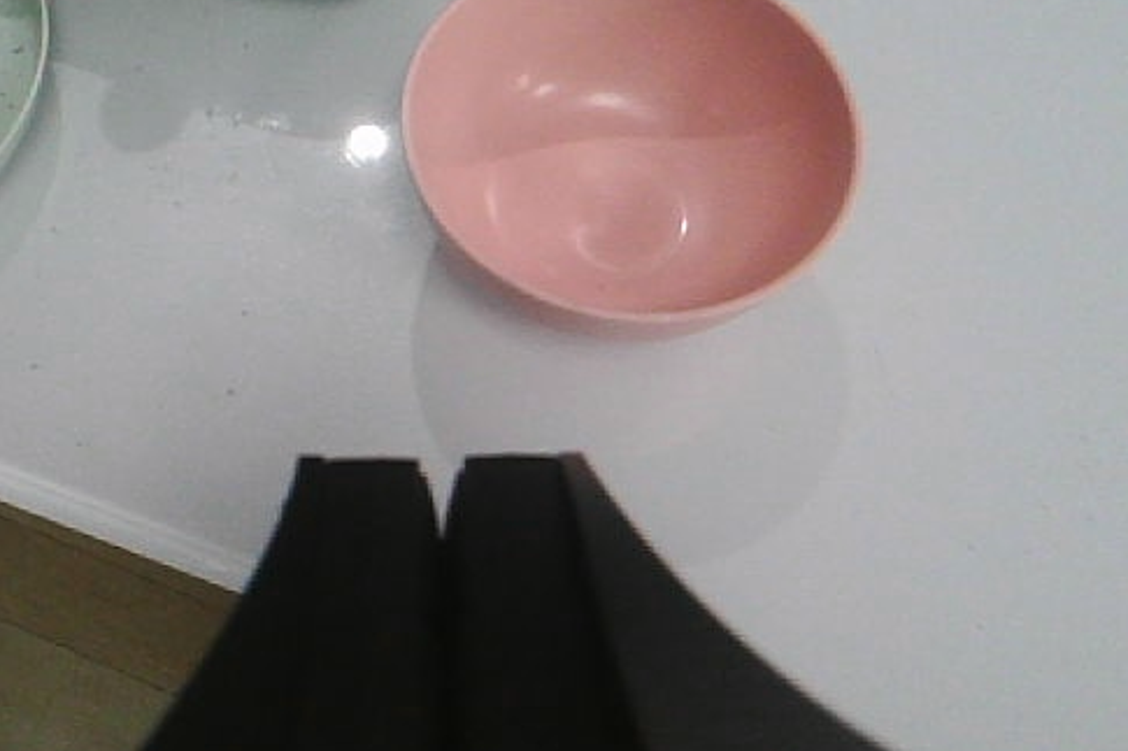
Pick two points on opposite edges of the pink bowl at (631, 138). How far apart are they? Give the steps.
Physical span ≈ 13.1 cm
Edge pixels: (412, 63), (844, 207)
Span in pixels = √((844 - 412)² + (207 - 63)²) = 455 px
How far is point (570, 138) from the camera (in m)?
0.385
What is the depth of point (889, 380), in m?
0.358
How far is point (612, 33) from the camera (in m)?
0.385
